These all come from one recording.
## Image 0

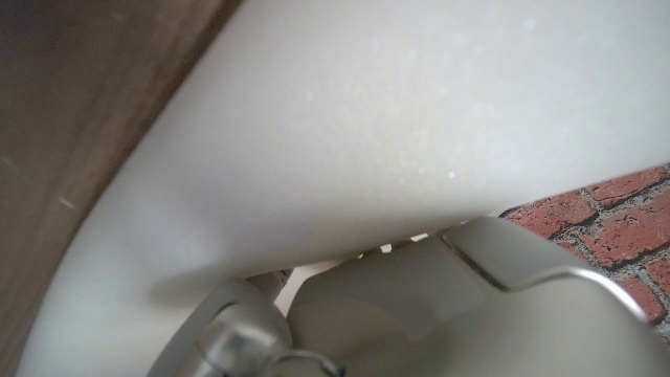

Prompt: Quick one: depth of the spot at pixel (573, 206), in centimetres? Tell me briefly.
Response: Roughly 33.5 cm.

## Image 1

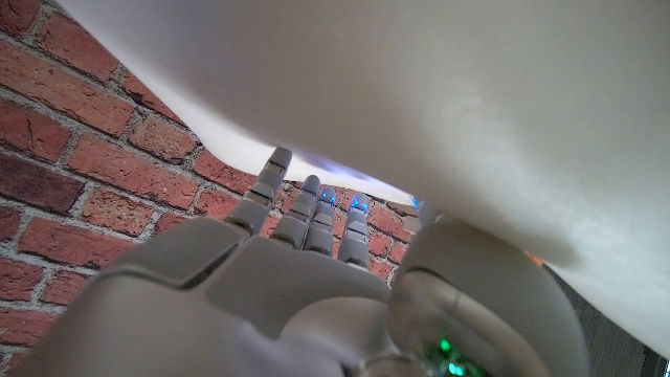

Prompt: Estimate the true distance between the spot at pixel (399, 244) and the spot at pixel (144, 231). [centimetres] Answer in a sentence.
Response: That's roughly 63.6 cm.

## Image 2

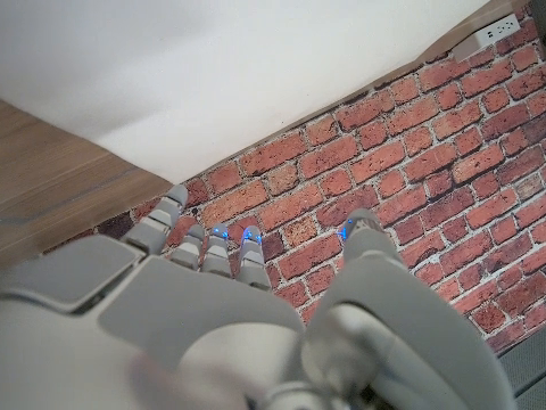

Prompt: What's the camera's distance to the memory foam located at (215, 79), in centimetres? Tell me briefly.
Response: Close to 23.4 cm.

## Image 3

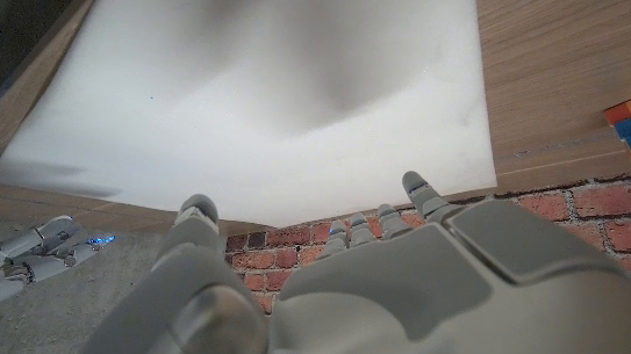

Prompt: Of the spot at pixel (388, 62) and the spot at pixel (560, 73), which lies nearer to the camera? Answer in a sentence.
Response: The spot at pixel (388, 62) is nearer.

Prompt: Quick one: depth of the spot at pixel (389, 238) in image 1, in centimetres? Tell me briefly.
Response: 71.9 cm from the camera.

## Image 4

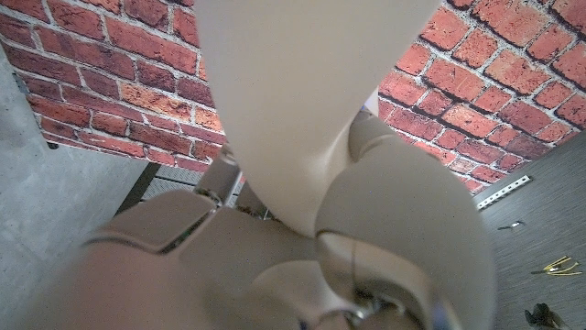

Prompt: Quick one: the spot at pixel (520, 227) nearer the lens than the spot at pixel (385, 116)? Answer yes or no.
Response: no

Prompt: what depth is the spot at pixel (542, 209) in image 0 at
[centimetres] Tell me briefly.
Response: 35.3 cm.

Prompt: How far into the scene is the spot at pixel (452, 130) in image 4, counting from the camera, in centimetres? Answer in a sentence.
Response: Its depth is about 63.7 cm.

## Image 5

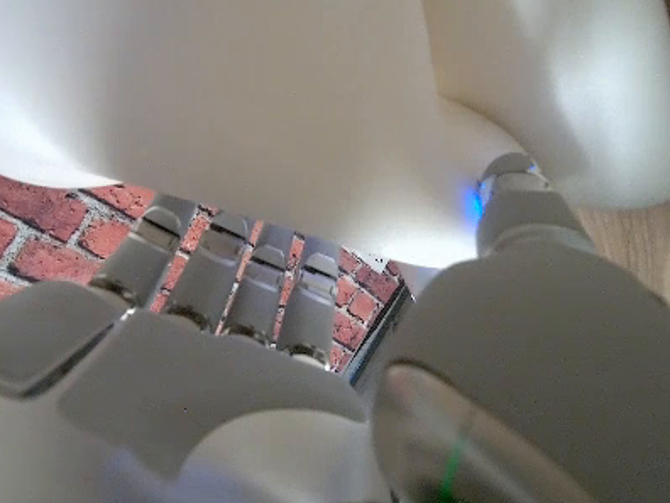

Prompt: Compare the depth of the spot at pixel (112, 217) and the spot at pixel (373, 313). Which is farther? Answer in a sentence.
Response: I'd go with the spot at pixel (373, 313).

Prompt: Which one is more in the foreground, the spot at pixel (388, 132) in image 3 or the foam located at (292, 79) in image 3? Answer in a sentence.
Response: I'd say the foam located at (292, 79) in image 3.

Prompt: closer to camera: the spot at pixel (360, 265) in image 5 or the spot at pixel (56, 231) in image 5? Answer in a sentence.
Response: The spot at pixel (56, 231) in image 5 is in front.

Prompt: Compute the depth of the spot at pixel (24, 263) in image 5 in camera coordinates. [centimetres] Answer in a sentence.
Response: That's 44.6 cm.

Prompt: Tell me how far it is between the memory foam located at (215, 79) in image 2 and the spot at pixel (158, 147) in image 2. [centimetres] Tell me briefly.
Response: 12.2 cm or so.

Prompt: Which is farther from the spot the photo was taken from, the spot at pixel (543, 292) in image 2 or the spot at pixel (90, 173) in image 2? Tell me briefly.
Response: The spot at pixel (543, 292) in image 2, I'd say.

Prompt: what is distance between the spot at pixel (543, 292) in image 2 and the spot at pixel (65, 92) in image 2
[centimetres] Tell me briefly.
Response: roughly 124.0 cm

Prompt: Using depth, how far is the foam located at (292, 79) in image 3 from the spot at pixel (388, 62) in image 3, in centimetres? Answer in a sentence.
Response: My estimate is 7.8 cm.

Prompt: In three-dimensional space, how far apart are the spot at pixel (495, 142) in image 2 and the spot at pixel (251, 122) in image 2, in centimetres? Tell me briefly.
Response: Best guess: 84.4 cm.

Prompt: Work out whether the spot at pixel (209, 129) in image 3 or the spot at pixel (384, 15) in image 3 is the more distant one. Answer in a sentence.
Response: That's the spot at pixel (209, 129) in image 3.

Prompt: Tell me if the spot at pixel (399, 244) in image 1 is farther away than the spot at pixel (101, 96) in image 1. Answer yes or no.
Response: yes

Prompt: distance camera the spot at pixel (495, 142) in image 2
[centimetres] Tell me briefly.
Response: 86.6 cm or so.

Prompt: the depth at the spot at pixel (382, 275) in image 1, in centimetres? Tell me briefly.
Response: Approximately 72.3 cm.

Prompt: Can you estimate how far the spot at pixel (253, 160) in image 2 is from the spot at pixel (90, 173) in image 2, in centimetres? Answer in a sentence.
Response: I get 42.2 cm.

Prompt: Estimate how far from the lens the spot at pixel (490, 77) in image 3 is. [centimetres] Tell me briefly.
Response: Depth: 23.8 cm.

